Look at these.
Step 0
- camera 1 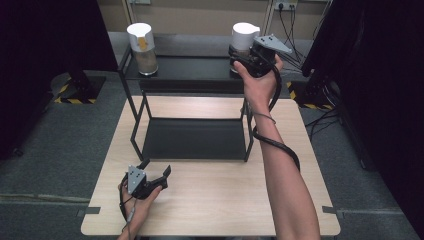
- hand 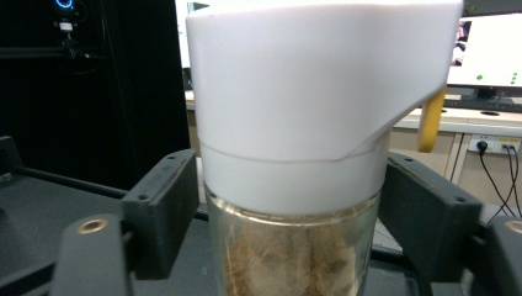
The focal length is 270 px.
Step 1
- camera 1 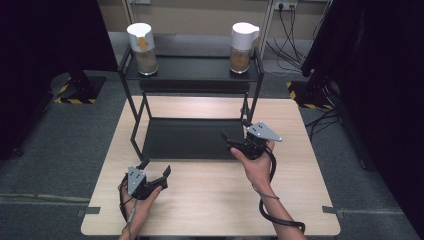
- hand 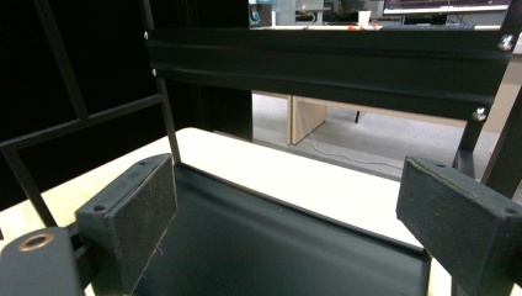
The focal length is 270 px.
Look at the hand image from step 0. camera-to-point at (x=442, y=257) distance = 2.8 inches
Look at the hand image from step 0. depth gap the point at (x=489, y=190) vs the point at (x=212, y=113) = 40.4 inches
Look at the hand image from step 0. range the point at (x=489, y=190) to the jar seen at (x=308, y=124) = 55.1 inches
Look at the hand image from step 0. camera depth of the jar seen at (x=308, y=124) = 2.1 inches
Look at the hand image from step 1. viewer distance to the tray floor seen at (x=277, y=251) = 11.6 inches
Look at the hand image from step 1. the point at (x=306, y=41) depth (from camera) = 8.2 inches
